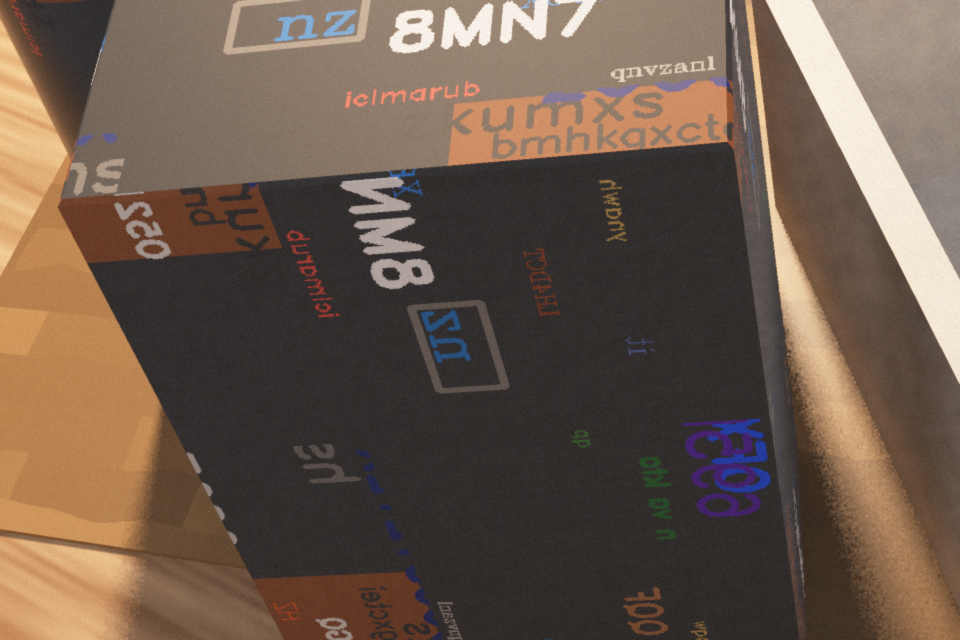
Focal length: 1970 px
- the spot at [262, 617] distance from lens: 16.5 inches
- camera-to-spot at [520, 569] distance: 13.7 inches
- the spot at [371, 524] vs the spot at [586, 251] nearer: The spot at [586, 251]
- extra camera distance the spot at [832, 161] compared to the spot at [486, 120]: 4.2 inches
